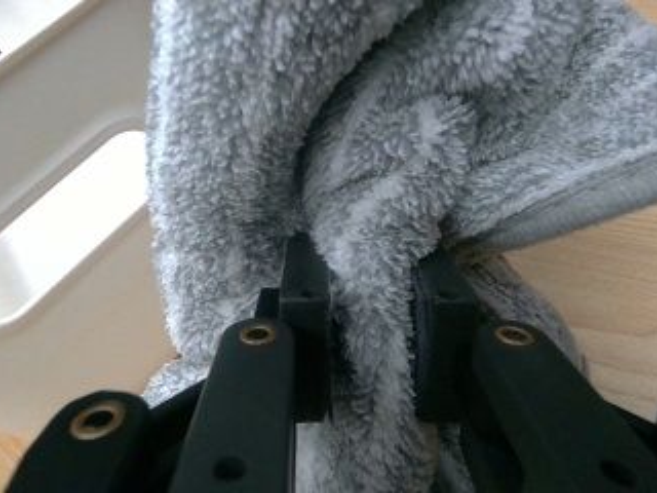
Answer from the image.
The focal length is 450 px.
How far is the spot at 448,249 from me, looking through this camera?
3.7 in

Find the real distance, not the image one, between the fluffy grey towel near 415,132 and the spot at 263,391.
2.0 in

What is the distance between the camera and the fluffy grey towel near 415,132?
3.2 in

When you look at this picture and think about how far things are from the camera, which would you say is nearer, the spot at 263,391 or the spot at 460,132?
The spot at 263,391

